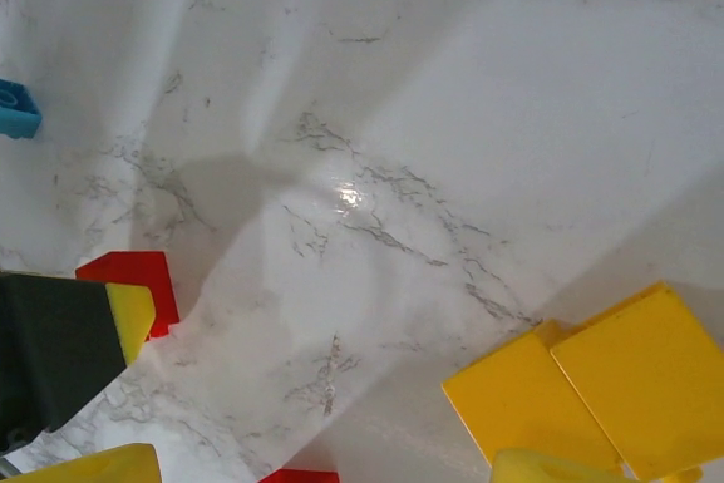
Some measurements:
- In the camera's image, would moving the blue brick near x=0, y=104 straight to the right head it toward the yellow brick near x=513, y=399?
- yes
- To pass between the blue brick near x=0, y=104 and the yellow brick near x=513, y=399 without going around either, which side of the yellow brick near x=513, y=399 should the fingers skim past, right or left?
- left
